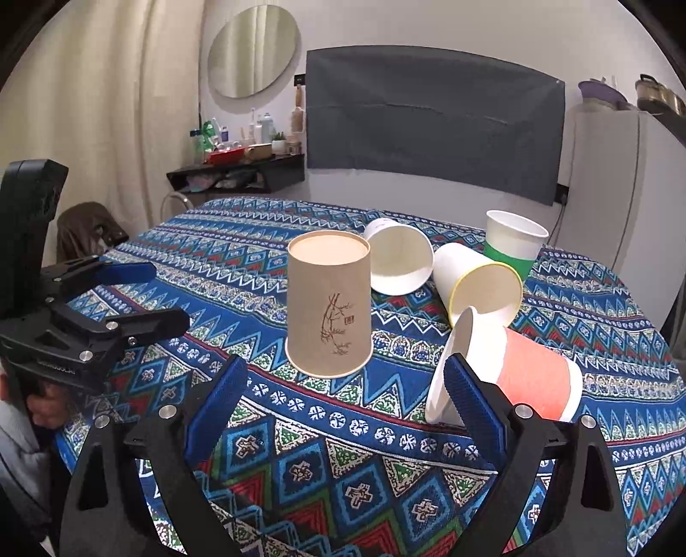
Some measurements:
1. Say the depth of the spot at (284, 393). [centimeters] Answer in a sentence.
It's 17 centimeters away.
2. Say the depth of the spot at (301, 318). [centimeters] Answer in a sentence.
It's 16 centimeters away.
3. Say the depth of the spot at (326, 179). [centimeters] Answer in a sentence.
It's 116 centimeters away.
4. Say the depth of the spot at (227, 128). [centimeters] Answer in a sentence.
It's 112 centimeters away.
5. Say the depth of the spot at (473, 424). [centimeters] Answer in a sentence.
It's 8 centimeters away.
6. Say the depth of the spot at (405, 205). [centimeters] Answer in a sentence.
It's 110 centimeters away.
